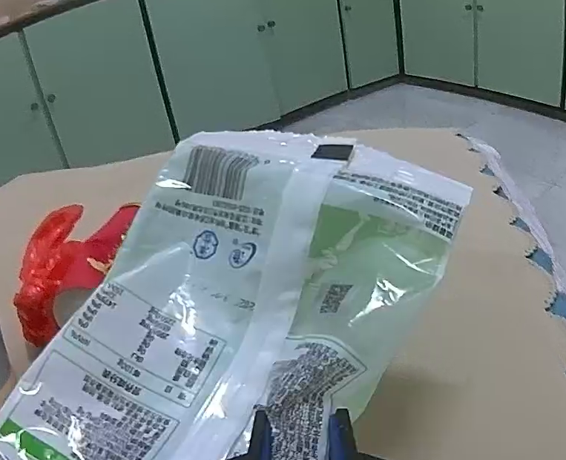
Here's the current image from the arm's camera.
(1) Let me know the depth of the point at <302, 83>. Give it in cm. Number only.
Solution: 201.5
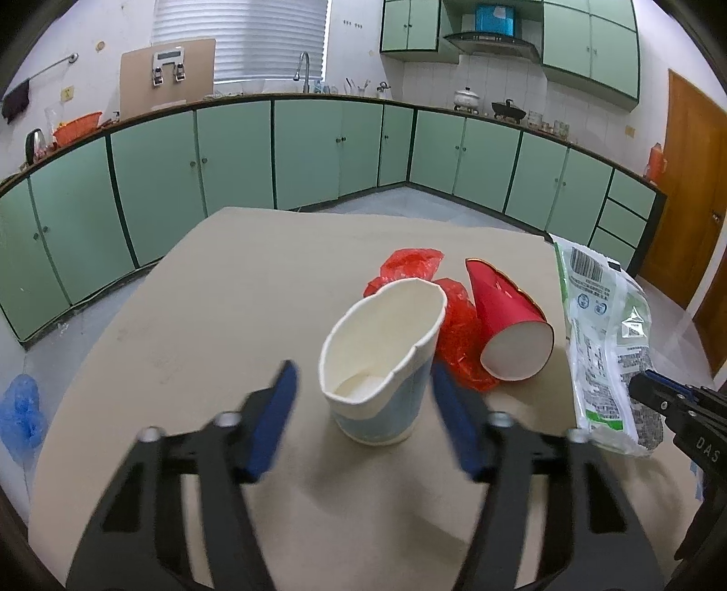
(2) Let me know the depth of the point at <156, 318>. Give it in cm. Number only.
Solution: 20.8
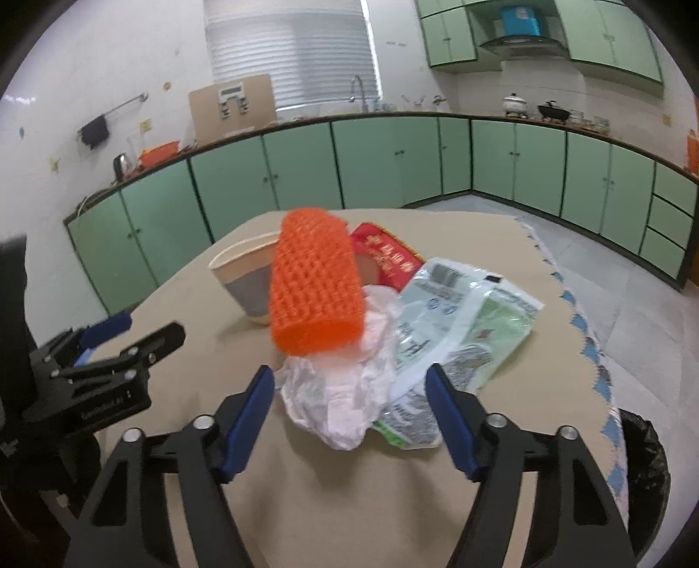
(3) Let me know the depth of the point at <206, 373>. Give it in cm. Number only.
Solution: 21.1
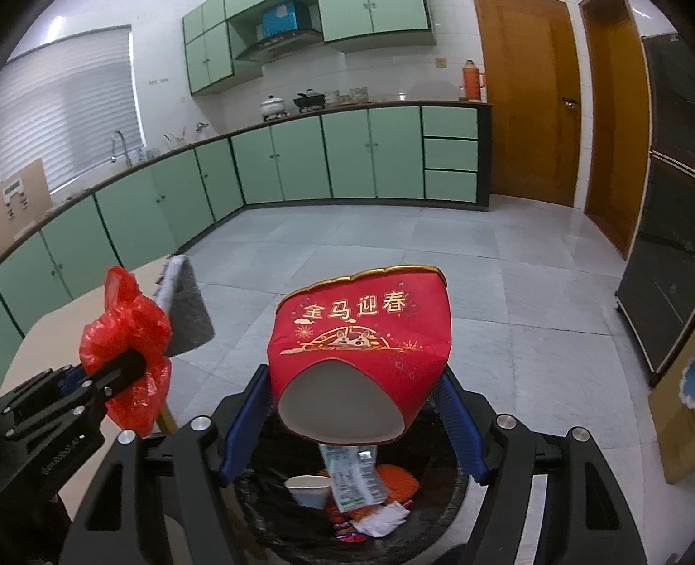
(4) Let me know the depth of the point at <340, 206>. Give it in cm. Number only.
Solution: 217.3
